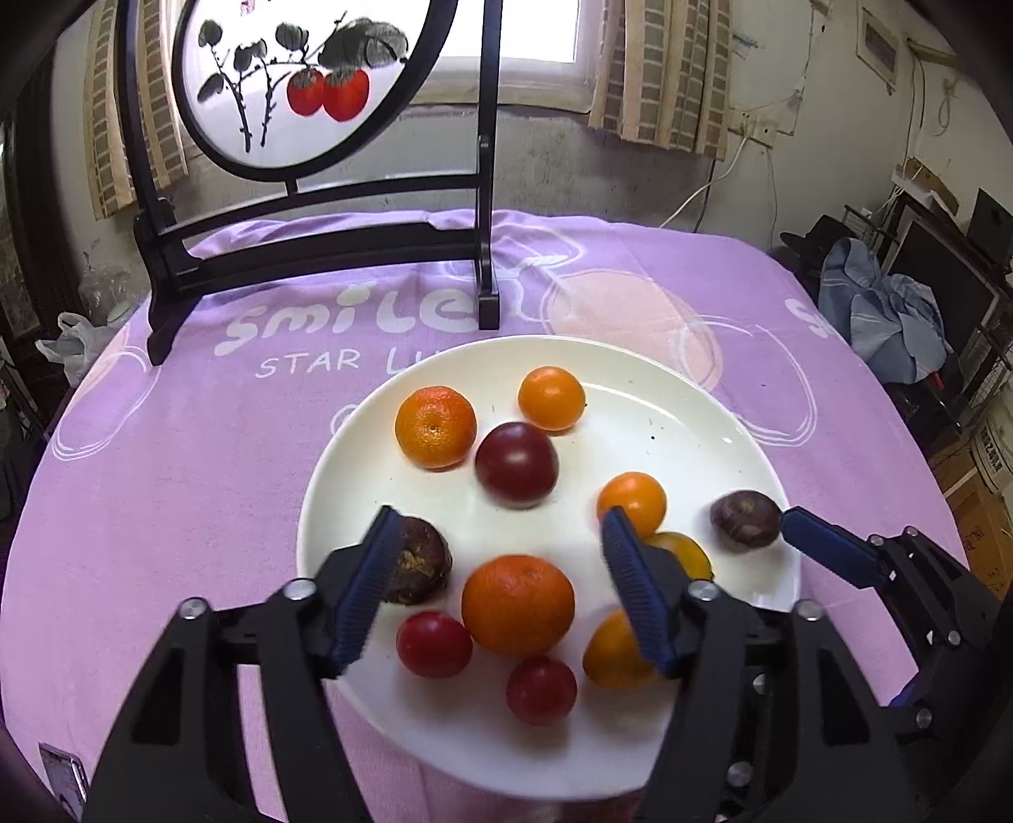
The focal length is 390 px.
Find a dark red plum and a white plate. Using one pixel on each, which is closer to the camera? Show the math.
Dark red plum: at (516, 466), depth ≈ 18.3 cm
White plate: at (729, 431), depth ≈ 21.3 cm
Comparison: 18.3 < 21.3
Closer: dark red plum
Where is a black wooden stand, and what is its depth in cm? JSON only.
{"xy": [317, 254], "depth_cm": 31.1}
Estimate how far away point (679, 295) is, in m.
0.341
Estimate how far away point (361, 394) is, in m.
0.247
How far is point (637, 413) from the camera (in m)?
0.244
